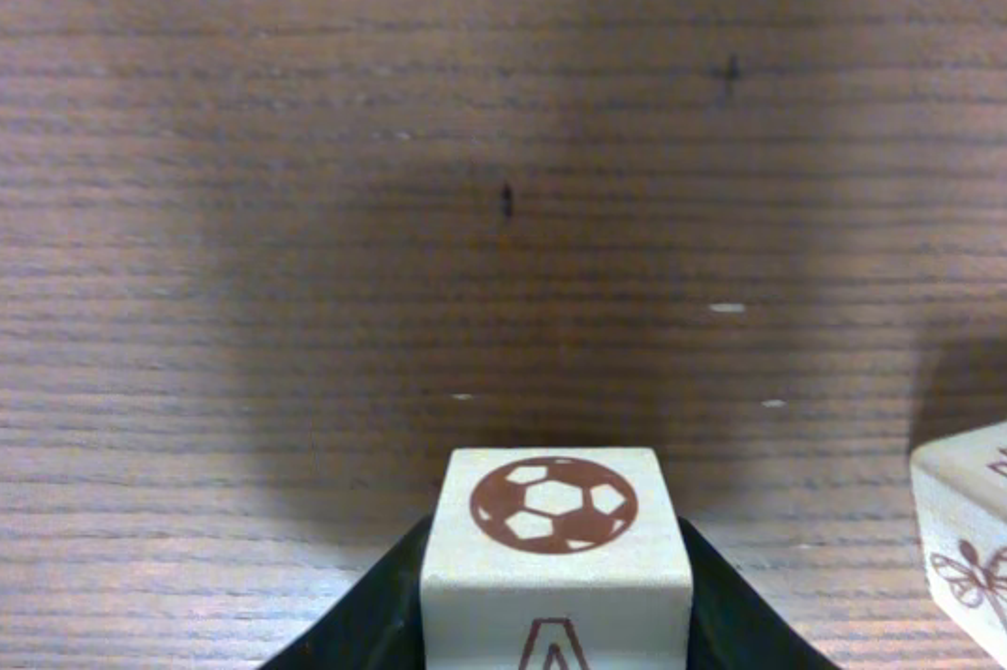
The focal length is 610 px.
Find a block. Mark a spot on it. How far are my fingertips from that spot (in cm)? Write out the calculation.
Where the fingertips would meet: pixel (547, 548), depth ~ 9.5 cm
Block: pixel (555, 577), depth ~ 6.9 cm
Forward = object depth - fingertip depth = 6.9 - 9.5 = -2.6 cm
Right of the fingertips ~ 0.1 cm
Down from the fingertips ~ -0.6 cm
Total distance = sqrt(forward**2 + right**2 + down**2) = sqrt((-2.6)**2 + 0.1**2 + (-0.6)**2) = 2.7 cm
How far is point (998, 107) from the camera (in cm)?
9.2
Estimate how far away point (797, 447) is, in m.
0.101
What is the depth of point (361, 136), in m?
0.090
